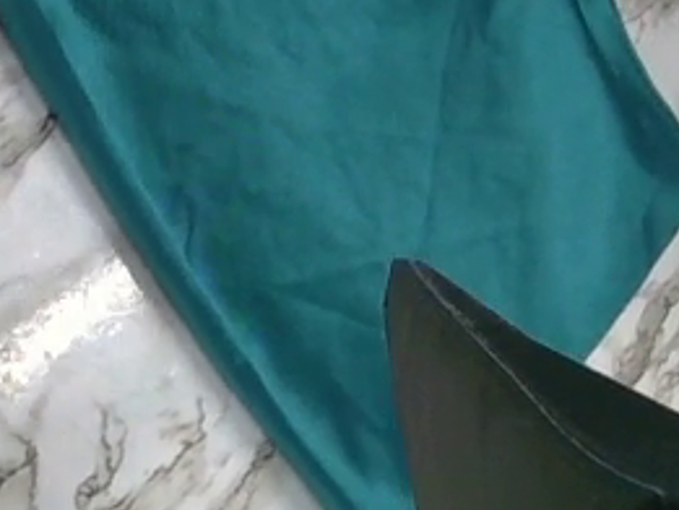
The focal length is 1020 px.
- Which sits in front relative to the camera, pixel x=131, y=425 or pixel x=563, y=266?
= pixel x=131, y=425
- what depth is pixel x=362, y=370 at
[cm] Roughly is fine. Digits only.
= 35
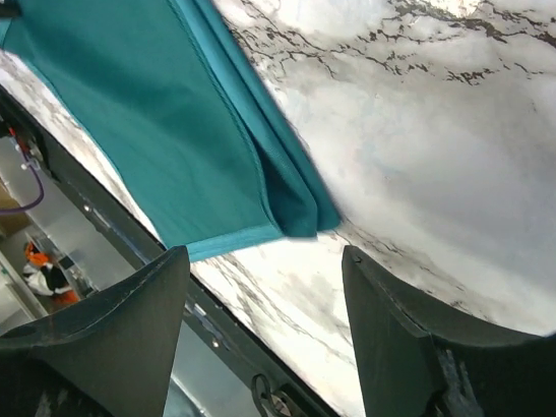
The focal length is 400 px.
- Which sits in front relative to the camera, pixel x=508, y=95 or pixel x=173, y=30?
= pixel x=508, y=95
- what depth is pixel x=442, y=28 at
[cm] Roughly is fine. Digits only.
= 11
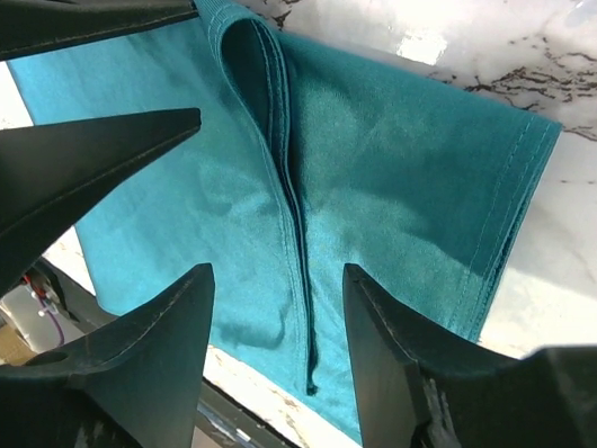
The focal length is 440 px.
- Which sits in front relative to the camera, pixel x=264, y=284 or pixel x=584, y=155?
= pixel x=584, y=155
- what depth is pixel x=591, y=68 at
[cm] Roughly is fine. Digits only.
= 10
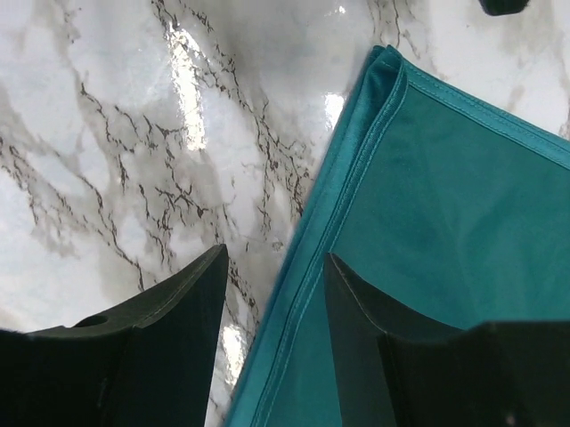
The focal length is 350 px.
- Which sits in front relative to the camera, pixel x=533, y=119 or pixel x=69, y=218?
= pixel x=69, y=218
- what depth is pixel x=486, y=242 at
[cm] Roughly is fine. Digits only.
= 20
